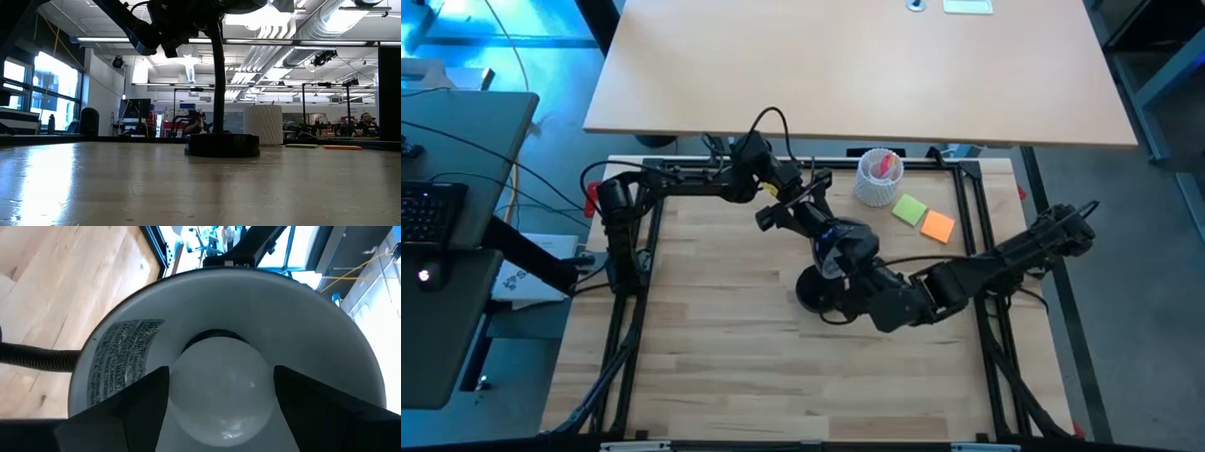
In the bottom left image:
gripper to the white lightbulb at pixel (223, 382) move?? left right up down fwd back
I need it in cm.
left: 0.1 / down: 0.2 / back: 0.4
